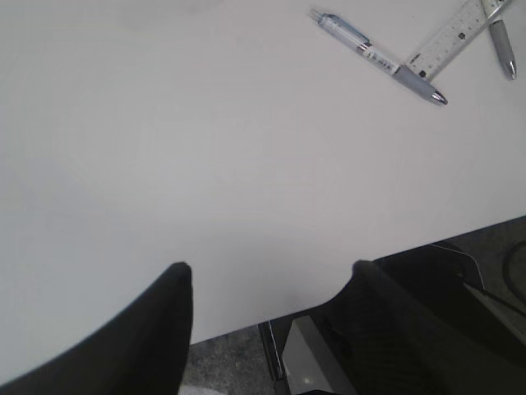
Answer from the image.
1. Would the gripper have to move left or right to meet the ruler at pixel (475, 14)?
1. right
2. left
1.
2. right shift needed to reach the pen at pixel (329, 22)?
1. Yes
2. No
1.
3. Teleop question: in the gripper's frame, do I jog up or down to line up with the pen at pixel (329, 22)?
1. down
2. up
2.
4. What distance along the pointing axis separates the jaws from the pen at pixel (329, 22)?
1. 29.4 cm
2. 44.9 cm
1.
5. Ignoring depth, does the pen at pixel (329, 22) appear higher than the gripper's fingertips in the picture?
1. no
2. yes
2.
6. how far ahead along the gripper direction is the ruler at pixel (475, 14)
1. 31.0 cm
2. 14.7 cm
1.
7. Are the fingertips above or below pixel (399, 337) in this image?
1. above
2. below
1.
